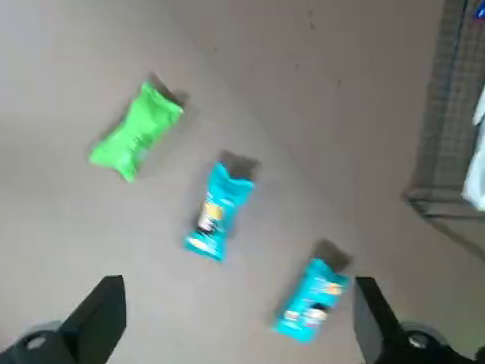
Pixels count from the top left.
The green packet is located 360 mm from the end effector's fingertips.
